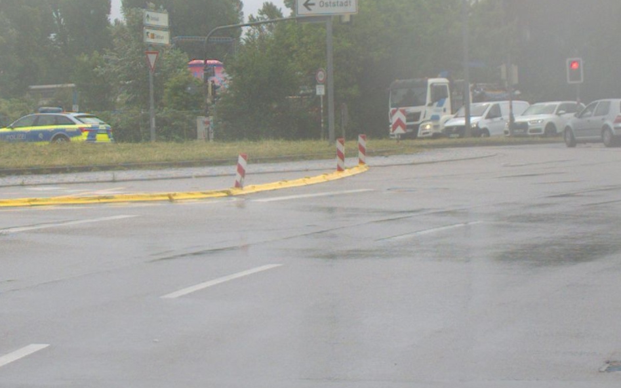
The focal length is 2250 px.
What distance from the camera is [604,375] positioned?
12.4m

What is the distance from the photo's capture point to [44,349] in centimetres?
1308

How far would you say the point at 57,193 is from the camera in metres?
31.2

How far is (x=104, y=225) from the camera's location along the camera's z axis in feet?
79.9

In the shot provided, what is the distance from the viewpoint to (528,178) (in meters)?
33.5

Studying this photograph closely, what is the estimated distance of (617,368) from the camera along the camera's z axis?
12.8m

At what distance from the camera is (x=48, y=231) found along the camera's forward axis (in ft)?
75.8

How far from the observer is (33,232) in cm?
2320

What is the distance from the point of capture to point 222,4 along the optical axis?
45.5 metres
